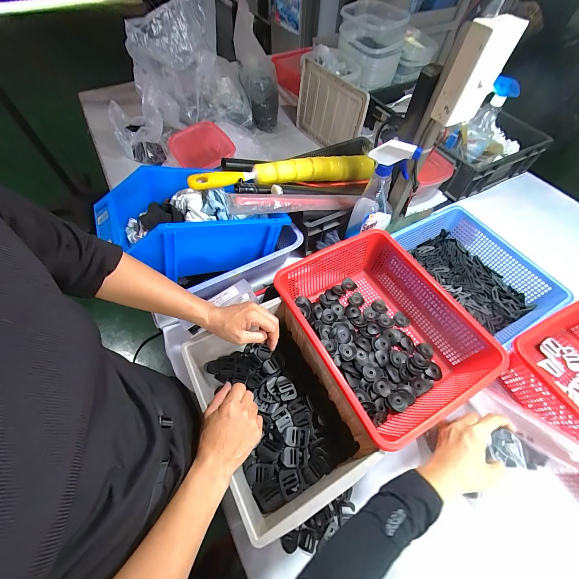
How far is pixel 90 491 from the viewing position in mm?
222

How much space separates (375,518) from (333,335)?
28.8 centimetres

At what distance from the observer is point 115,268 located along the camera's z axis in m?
0.370

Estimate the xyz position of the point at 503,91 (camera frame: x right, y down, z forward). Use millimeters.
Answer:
(574, -532, 723)

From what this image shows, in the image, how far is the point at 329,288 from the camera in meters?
0.630

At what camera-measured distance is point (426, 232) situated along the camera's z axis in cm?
66.5

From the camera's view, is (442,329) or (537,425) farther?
(442,329)

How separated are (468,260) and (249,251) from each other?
0.527 m

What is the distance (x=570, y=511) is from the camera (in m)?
0.453

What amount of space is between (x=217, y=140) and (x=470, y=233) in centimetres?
74.9

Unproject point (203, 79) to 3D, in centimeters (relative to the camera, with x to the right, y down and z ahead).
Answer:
(-25.8, -62.8, 80.6)

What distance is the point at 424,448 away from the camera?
466mm

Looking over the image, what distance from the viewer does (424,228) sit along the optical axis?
650 millimetres

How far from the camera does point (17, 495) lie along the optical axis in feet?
0.479

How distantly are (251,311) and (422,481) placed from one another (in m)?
0.320

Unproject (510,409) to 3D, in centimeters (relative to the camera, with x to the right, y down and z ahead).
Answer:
(36.0, 19.6, 43.9)

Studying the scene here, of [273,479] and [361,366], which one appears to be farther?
[361,366]

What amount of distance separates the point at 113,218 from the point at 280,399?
484mm

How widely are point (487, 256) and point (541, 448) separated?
1.381ft

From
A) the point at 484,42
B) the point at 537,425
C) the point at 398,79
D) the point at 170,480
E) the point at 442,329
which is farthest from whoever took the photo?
the point at 398,79

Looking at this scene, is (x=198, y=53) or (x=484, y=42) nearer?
(x=484, y=42)

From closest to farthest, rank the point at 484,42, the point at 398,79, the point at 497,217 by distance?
the point at 484,42
the point at 497,217
the point at 398,79

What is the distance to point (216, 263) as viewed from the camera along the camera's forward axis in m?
0.573
